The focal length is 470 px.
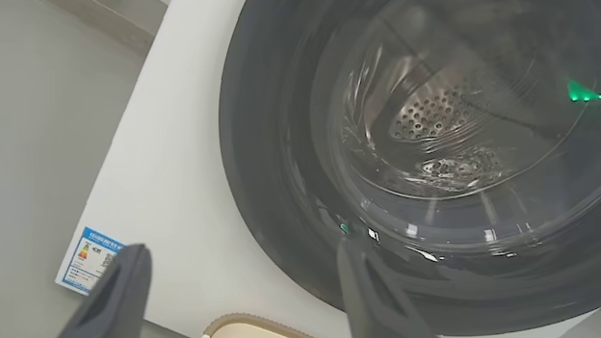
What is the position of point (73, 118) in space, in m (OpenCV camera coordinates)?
(-0.419, -0.093, 0.848)

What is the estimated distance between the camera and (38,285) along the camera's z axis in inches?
22.36

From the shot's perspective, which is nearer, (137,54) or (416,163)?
(416,163)

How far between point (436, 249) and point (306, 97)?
8.73 inches

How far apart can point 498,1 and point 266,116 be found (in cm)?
21.6

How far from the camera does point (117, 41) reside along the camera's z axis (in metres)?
1.09

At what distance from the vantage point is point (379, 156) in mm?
501

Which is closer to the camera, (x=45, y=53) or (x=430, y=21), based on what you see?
(x=430, y=21)

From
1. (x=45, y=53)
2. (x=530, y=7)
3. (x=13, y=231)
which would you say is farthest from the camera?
(x=45, y=53)

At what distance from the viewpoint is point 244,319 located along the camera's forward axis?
1.784 ft

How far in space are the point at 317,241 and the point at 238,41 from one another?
8.43 inches

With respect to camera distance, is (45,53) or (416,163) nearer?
(416,163)

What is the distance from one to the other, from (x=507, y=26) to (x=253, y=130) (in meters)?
0.24

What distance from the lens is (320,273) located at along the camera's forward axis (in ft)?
1.64

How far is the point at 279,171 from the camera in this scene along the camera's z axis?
438mm

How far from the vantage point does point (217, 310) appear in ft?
1.90

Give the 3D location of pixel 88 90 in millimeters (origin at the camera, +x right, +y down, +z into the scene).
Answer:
(-426, -159, 921)

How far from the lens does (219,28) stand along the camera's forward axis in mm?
387

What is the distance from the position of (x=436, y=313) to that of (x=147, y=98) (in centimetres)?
36.7

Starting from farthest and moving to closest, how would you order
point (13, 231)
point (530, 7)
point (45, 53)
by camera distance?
point (45, 53) → point (13, 231) → point (530, 7)

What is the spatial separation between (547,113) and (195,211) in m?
0.36

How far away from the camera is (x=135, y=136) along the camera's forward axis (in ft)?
1.46

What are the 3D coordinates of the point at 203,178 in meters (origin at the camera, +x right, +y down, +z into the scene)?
(-0.097, 0.010, 0.470)
